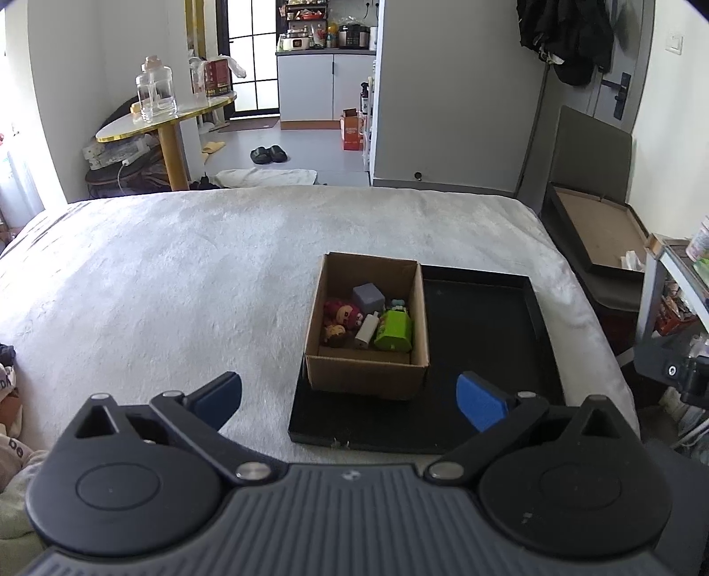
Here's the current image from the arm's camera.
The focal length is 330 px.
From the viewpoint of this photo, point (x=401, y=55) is 50.8 inches away.
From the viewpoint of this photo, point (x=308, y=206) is 32.5 inches away.
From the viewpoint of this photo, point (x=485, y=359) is 19.5 inches away.
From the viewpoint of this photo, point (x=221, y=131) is 104.6 inches away.
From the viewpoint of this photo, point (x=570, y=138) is 30.9 inches away.
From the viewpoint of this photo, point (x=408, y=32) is 47.2 inches away.
